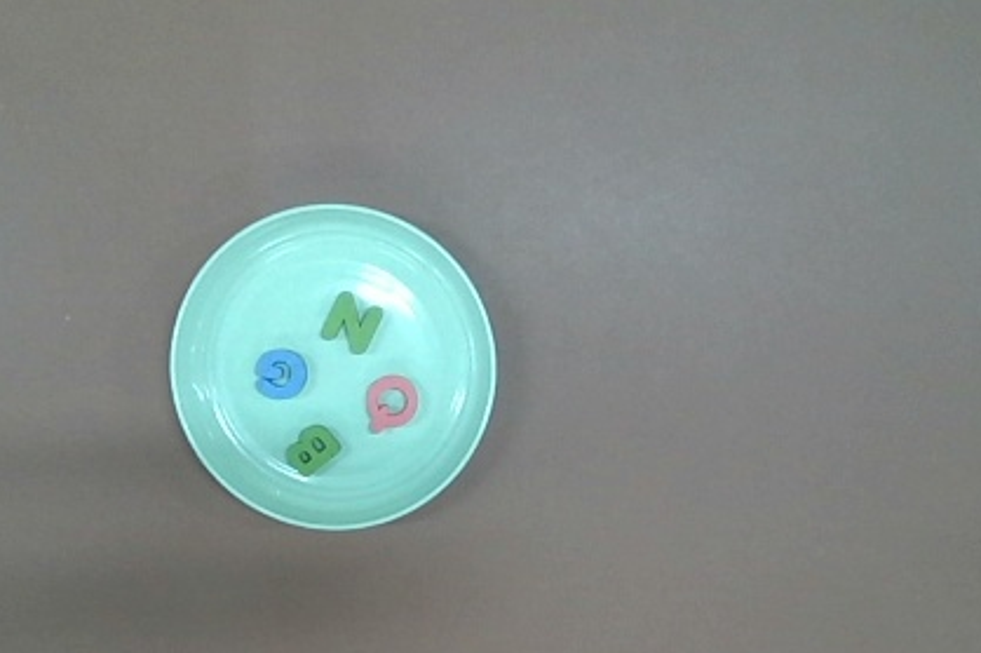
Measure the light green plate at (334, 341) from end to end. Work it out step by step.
Actual size ≈ 19.8 cm
Opposite edges: (334, 205), (334, 529)
Size in the image = 529 − 205 = 324 px
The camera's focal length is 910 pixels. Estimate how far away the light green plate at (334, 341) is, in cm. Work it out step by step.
Depth = focal length × actual size ÷ size in the image = 910 × 19.8 ÷ 324 = 55.6 cm
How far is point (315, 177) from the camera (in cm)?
56.0
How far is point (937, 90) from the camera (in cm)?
55.1
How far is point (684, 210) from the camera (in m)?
0.562
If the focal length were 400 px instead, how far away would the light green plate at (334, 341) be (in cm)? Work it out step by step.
Depth = focal length × actual size ÷ size in the image = 400 × 19.8 ÷ 324 = 24.4 cm
